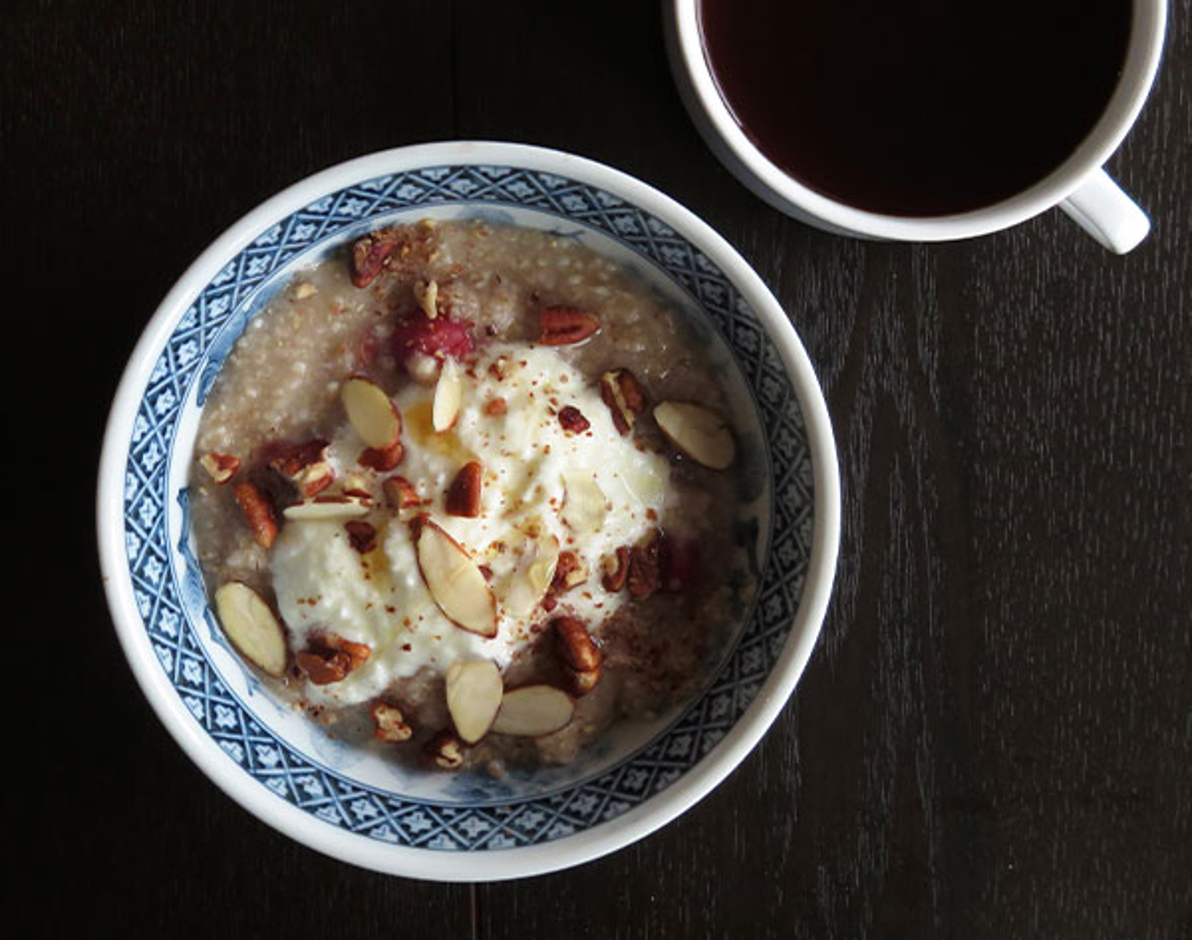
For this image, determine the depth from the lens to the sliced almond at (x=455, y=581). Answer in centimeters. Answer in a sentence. Measured from the camera, the sliced almond at (x=455, y=581) is 37.8 cm away.
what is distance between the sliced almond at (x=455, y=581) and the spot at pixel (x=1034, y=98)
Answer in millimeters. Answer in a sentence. A straight line from the sliced almond at (x=455, y=581) to the spot at pixel (x=1034, y=98) would be 155 mm long.
